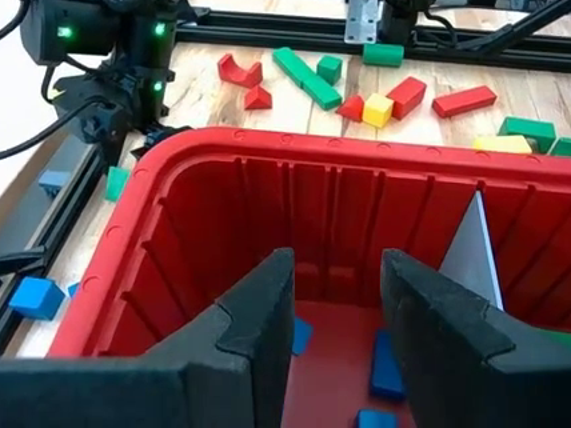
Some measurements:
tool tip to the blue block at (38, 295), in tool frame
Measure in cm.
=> left: 25.5 centimetres, down: 17.3 centimetres and forward: 24.6 centimetres
